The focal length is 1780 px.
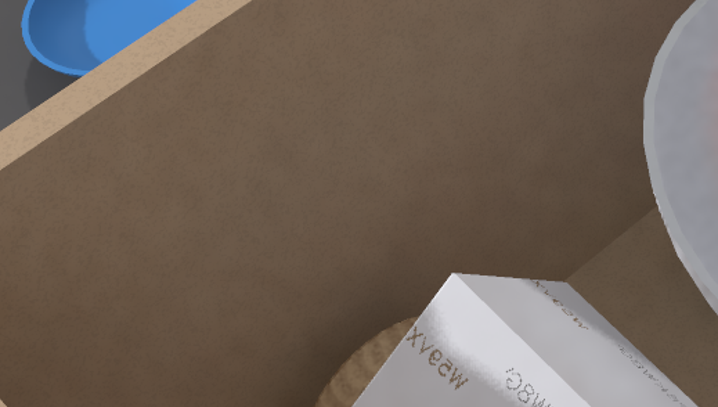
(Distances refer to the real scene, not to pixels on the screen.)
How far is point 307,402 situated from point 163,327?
88 millimetres

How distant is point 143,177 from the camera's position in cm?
50.8

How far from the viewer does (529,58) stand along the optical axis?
0.594 meters

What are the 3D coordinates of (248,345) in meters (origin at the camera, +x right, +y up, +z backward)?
(-0.036, -0.046, -0.580)

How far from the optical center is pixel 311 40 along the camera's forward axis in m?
0.521

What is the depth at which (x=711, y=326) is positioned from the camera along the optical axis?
2.164 feet

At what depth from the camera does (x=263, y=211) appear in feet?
1.801

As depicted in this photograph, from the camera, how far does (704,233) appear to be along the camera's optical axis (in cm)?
51.9

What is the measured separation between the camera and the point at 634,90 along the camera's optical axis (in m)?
0.646

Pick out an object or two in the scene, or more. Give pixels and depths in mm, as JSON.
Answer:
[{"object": "bowl", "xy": [109, 2], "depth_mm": 839}]

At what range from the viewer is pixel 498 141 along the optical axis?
0.609 meters

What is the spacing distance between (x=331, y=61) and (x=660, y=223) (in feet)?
0.697

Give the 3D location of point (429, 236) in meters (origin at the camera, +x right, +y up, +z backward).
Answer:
(0.024, -0.011, -0.612)
